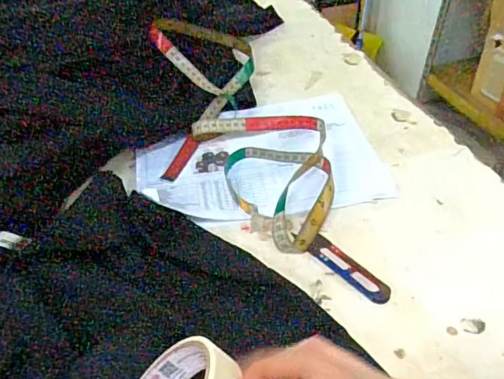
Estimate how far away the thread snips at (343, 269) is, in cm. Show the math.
Edge pixels: (312, 242), (388, 300)
Actual size ≈ 9.5 cm
Apparent size = sqrt((388 - 312)^2 + (300 - 242)^2) = 96 px
Focal length ≈ 470 px
Distance from the camera = focal length * actual size / apparent size = 470 * 9.5 / 96 = 46.5 cm
